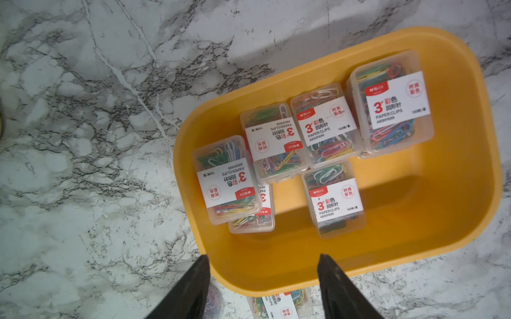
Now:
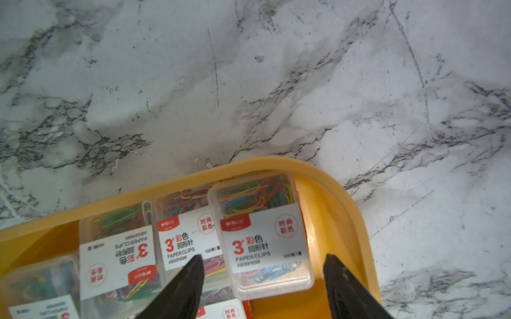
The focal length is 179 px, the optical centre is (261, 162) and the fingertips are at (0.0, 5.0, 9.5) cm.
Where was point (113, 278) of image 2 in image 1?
[274, 147]
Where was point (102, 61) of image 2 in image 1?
[243, 11]
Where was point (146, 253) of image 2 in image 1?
[293, 133]
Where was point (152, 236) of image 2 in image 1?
[294, 123]
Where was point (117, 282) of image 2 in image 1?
[277, 150]
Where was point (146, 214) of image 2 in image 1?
[282, 114]
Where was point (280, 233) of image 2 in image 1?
[409, 94]
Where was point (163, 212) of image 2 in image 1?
[297, 110]
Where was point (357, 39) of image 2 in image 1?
out of view
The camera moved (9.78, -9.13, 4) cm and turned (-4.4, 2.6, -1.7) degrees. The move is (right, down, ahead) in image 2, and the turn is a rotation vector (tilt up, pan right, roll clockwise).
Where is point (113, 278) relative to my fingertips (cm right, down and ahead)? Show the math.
In image 1: (274, 147)
Lens distortion: small
Corrected for the turn = (274, 147) rotated by (4.4, -2.6, 1.7) degrees = (267, 133)
Shift in x = 267 - 113 = 154 px
Pixels from centre = 267 - 261 = 6 px
Depth = (focal length * move right - pixels from centre * move ahead) / shift = (179 * 9.78 - 6 * 4) / 154 = (1750.62 - 24) / 154 = 1726.62 / 154 = 11.2 cm
Right of the camera: about -9.3 cm
Down from the camera: about 6.8 cm
Offset = (right, down, depth) - fingertips = (-9.3, 6.8, 11.2) - (0.0, 5.0, 9.5) = (-9.3, 1.8, 1.7) cm
Between the fingers? no
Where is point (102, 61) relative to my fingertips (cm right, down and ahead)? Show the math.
In image 1: (243, 11)
Lens distortion: small
Corrected for the turn = (243, 11) rotated by (4.4, -2.6, 1.7) degrees = (238, -16)
Shift in x = 238 - 102 = 136 px
Pixels from centre = 238 - 261 = -23 px
Depth = (focal length * move right - pixels from centre * move ahead) / shift = (179 * 9.78 - (-23) * 4) / 136 = (1750.62 - (-92)) / 136 = 1842.62 / 136 = 13.5 cm
Right of the camera: about -12.0 cm
Down from the camera: about -7.2 cm
Offset = (right, down, depth) - fingertips = (-12.0, -7.2, 13.5) - (0.0, 5.0, 9.5) = (-12.0, -12.2, 4.0) cm
Between the fingers? no
